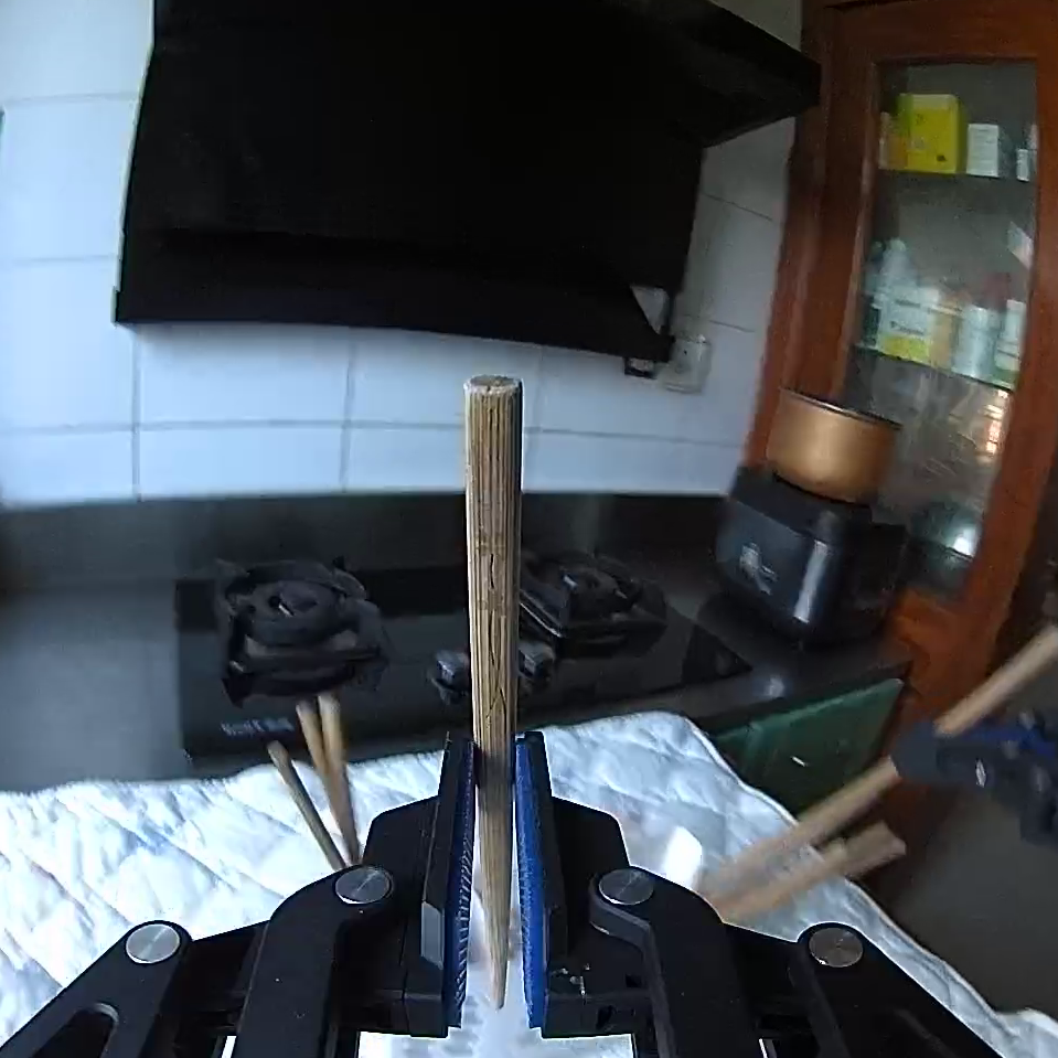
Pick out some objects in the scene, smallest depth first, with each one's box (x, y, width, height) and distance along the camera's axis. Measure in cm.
- black gas stove: [177, 554, 574, 203], 77.5 cm
- black kitchen appliance: [212, 560, 175, 143], 78.8 cm
- yellow box: [897, 93, 68, 81], 87.2 cm
- black kitchen appliance: [716, 468, 191, 175], 95.4 cm
- black kitchen appliance: [520, 552, 147, 92], 95.5 cm

